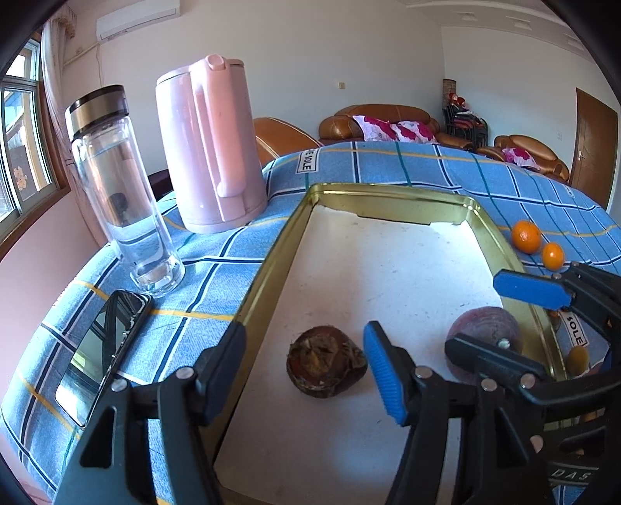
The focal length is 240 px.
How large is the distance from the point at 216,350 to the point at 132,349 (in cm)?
14.6

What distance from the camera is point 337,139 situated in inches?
87.29

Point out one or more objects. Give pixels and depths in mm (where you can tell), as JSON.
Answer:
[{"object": "clear glass bottle", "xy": [120, 187]}, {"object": "pink kettle", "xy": [212, 155]}, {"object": "phone", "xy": [103, 350]}, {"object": "brown wrinkled fruit", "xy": [325, 367], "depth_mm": 115}, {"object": "gold-rimmed tray", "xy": [268, 268], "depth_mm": 162}]

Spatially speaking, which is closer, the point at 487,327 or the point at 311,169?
the point at 487,327

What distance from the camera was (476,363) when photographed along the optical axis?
3.12 inches

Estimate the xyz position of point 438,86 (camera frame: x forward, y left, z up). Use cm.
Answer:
(266.7, -230.0, 305.5)

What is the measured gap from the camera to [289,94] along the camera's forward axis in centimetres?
201.8

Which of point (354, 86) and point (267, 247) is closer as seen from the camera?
point (267, 247)

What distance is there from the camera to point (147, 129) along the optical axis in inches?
60.60

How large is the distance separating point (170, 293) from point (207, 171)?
0.485 feet

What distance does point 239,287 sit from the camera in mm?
212

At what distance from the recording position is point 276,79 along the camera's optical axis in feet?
6.127

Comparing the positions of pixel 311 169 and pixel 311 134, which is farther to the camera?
pixel 311 134

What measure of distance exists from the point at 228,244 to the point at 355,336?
0.593ft

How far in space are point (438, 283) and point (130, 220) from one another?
0.929ft

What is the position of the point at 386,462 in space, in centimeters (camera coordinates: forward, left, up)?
(8.7, -4.4, -10.4)

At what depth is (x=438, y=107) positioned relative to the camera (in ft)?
9.509

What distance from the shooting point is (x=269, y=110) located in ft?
6.694
